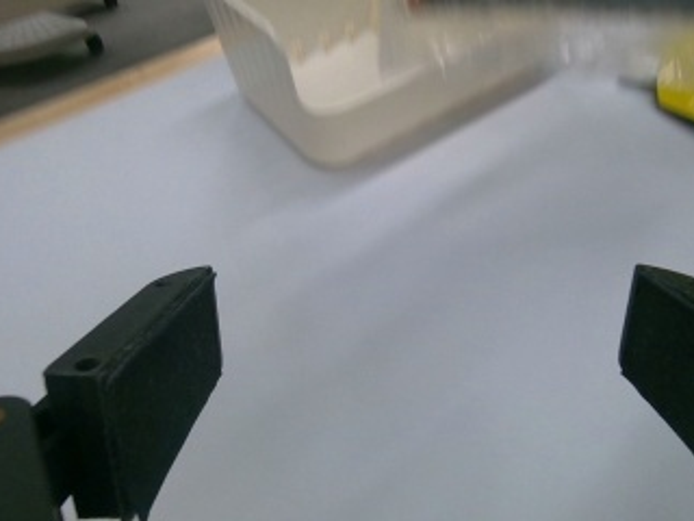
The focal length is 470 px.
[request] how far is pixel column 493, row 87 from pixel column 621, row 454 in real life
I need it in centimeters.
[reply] About 24.9 cm.
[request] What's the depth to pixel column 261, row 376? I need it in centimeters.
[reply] About 22.3 cm.
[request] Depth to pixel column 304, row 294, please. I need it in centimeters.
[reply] About 24.9 cm.
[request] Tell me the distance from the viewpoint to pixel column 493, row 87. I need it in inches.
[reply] About 13.0 in.
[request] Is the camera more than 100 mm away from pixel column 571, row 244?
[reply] Yes.
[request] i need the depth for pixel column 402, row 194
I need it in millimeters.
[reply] About 288 mm.
